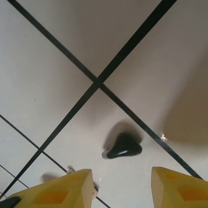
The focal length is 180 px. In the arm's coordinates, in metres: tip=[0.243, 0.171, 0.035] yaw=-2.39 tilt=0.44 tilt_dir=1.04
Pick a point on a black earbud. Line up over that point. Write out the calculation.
Black earbud: pixel (122, 146)
Going straight down, the gripper lands at: (131, 157)
Offset right in the image: about -0.007 m
Offset up in the image: about 0.006 m
Image right, in the arm's axes = (cos(yaw), sin(yaw)) = (cos(-2.39), sin(-2.39)) = (-0.731, -0.683)
Image up, in the arm's axes = (-sin(yaw), cos(yaw)) = (0.683, -0.731)
Move = offset right * image right + offset up * image up = -0.007 * (-0.731, -0.683) + 0.006 * (0.683, -0.731) = (0.009, 0.000) m
New position = tip + move = (0.243, 0.171) + (0.009, 0.000) = (0.252, 0.171) m
Length of the move = sqrt(0.009^2 + 0.000^2) = 0.009 m
Lined up before moving (within 0.02 m)? 0.009 < 0.02, so yes
